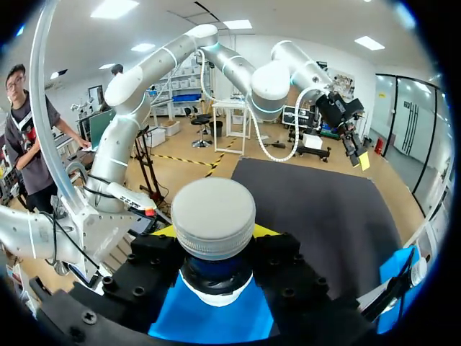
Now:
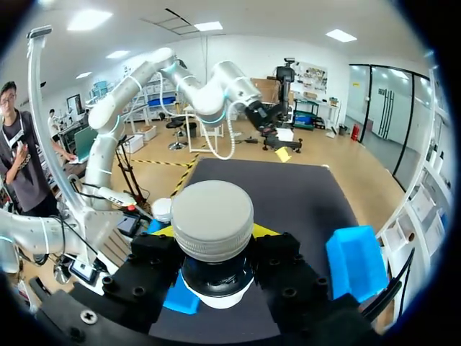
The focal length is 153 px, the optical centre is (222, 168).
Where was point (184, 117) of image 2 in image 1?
[210, 115]
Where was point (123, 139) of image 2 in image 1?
[145, 129]
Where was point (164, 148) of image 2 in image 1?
[187, 144]
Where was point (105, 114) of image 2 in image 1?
[128, 87]
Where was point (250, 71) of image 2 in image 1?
hidden
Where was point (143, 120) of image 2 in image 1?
[166, 115]
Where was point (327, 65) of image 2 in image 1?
[354, 73]
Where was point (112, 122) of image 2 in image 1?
[136, 101]
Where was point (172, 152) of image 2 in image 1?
[195, 150]
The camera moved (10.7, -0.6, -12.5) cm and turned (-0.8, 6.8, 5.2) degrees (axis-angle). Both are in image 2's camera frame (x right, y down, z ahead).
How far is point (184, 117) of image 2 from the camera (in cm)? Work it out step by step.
Same point in image 1: (210, 115)
Lens distortion: small
Corrected for the turn = (210, 115) rotated by (0.8, -6.8, -5.2) degrees = (186, 114)
Shift in y = 114 − 117 = -3 px, too small to triangulate
Depth by eye ≈ 273.8 cm
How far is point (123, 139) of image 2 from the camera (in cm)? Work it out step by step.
Same point in image 1: (145, 129)
Lens distortion: too large to triangulate
Depth by eye ≈ 107.8 cm
